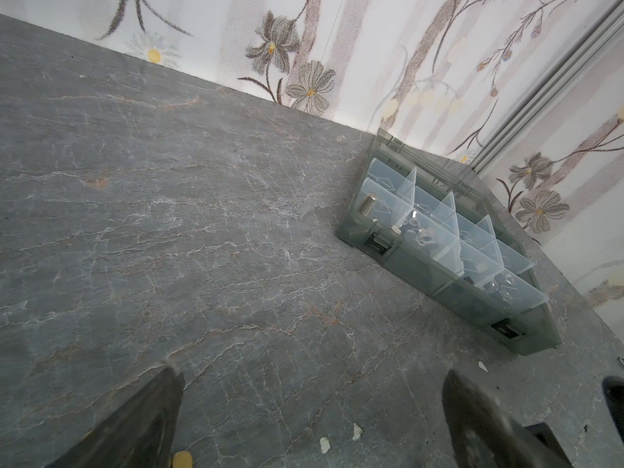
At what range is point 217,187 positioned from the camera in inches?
11.65

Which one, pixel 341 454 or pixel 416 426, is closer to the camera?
pixel 341 454

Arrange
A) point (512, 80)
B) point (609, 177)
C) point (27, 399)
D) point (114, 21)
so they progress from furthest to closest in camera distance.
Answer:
point (512, 80) → point (609, 177) → point (114, 21) → point (27, 399)

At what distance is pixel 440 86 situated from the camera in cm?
60.7

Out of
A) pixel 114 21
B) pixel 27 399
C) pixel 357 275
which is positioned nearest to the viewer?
pixel 27 399

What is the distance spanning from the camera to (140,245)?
0.220 metres

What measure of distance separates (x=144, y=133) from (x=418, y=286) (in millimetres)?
368

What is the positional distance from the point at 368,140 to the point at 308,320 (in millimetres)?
430

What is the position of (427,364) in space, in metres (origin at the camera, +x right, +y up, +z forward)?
(0.119, -0.125, 0.272)

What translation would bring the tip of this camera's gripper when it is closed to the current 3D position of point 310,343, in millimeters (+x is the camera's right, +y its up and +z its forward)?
(-1, -41, 136)

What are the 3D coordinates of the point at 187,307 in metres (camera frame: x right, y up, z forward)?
(-0.098, -0.054, 0.206)

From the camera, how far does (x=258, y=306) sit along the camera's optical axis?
231 mm

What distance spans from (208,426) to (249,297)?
0.091 m

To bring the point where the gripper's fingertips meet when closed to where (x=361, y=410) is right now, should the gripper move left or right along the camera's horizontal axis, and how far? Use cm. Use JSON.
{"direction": "right", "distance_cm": 4.1}

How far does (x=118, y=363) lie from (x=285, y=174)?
0.266 meters

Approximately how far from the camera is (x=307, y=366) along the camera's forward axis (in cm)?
21.9

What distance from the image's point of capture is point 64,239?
198mm

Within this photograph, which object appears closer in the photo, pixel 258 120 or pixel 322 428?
pixel 322 428

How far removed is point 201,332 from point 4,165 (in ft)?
0.682

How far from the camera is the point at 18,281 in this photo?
0.563 ft

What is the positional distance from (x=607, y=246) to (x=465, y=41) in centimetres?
52.1

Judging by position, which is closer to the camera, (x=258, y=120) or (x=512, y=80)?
(x=258, y=120)

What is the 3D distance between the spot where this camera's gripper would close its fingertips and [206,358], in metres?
0.127

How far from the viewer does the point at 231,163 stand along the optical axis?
0.330 m

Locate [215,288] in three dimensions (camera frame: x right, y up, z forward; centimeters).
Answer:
(-8.3, -4.4, 22.5)

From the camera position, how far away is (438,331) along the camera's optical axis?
30.6cm

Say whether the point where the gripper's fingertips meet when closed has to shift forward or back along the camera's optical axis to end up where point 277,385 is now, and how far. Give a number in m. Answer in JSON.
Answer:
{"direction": "forward", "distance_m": 0.105}
